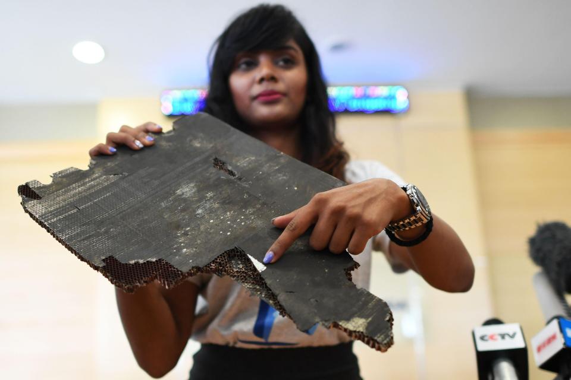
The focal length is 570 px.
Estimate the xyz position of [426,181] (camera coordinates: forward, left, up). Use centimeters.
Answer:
(352, -88, 5)

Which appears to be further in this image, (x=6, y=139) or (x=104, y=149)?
(x=6, y=139)

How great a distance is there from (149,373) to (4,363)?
9.00 ft

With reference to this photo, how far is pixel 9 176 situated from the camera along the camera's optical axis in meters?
3.64

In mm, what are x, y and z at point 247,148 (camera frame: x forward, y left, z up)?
(888, 60, 66)

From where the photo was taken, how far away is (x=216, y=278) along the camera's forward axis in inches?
43.7

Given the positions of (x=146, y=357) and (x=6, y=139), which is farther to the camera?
(x=6, y=139)

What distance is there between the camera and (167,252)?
69 cm

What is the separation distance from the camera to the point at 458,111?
3676 millimetres

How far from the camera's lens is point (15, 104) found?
3.74 m

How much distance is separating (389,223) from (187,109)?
2.93 meters

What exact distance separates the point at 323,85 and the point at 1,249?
2874mm

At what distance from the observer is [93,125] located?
3734mm

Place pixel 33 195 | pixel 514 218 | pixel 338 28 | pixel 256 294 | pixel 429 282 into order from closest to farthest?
pixel 256 294 < pixel 33 195 < pixel 429 282 < pixel 338 28 < pixel 514 218

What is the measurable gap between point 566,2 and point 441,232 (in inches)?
98.1

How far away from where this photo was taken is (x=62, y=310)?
3.41 meters

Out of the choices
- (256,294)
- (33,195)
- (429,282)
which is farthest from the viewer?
(429,282)

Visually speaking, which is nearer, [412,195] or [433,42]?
[412,195]

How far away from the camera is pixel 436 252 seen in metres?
0.94

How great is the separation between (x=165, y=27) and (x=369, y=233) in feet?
8.54

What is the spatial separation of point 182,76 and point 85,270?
134 centimetres

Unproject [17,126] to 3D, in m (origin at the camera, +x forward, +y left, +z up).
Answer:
(3.73, 1.76, 0.42)

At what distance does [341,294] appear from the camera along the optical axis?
62 centimetres
